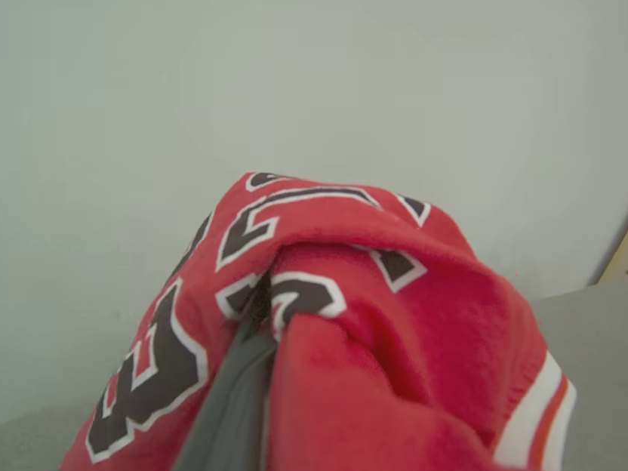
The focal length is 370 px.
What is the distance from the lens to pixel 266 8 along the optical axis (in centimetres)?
37.9

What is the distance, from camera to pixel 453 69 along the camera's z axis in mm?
490

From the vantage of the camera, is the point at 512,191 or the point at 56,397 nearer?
the point at 56,397

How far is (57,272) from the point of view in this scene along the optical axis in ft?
1.33

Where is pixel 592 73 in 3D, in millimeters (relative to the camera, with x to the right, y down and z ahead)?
(426, -248, 572)

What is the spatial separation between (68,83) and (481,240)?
0.62 meters

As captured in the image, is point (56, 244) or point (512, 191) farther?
point (512, 191)

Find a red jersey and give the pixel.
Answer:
[343, 325]

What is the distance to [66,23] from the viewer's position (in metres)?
0.32

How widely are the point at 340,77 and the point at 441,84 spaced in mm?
146

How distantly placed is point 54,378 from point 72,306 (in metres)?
0.12

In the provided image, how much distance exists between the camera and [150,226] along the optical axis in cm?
42.8

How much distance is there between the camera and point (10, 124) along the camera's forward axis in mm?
332

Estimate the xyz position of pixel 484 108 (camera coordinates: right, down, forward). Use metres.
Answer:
(0.241, -0.179, 0.534)

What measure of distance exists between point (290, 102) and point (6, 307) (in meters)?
0.41

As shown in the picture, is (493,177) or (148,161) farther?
(493,177)

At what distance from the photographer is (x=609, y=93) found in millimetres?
600

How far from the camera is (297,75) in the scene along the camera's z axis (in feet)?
1.38
